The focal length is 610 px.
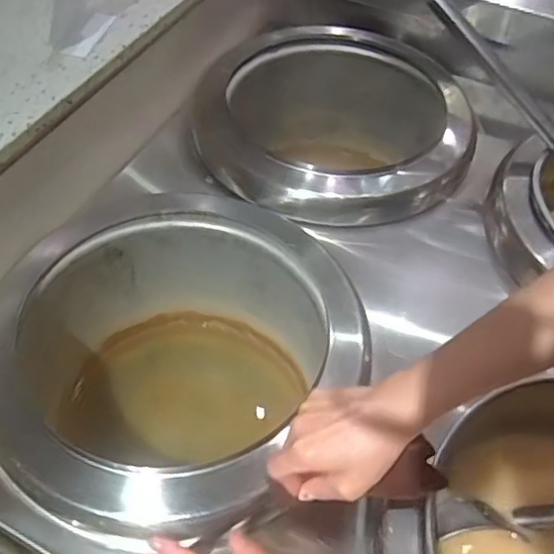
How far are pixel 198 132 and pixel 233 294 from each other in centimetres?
20.1

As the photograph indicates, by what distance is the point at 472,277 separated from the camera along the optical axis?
71.6cm

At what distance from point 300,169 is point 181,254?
162 millimetres

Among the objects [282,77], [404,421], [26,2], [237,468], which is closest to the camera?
[404,421]

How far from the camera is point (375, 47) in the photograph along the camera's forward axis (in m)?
0.843

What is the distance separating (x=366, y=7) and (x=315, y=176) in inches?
12.76

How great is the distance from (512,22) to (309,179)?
35.6cm

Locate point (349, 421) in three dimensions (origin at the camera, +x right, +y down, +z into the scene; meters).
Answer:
(0.050, 0.100, 0.426)

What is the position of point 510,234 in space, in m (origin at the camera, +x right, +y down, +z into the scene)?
(0.265, -0.048, 0.700)

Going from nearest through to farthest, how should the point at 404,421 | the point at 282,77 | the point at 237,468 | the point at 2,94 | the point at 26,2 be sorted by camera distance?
the point at 404,421 → the point at 237,468 → the point at 2,94 → the point at 26,2 → the point at 282,77

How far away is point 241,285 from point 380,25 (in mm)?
442

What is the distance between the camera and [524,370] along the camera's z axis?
392mm

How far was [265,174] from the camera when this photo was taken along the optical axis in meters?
0.689

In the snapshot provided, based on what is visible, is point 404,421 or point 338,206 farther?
point 338,206

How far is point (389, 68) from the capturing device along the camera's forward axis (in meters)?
0.838

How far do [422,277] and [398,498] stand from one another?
311 mm

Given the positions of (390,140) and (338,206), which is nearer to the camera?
(338,206)

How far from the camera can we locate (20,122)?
0.557m

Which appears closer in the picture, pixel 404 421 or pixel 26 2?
pixel 404 421

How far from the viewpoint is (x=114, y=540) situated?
0.472 meters

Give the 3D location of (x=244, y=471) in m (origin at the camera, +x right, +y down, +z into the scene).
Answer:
(-0.026, 0.152, 0.478)

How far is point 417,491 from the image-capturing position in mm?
462

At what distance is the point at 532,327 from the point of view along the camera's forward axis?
385 millimetres
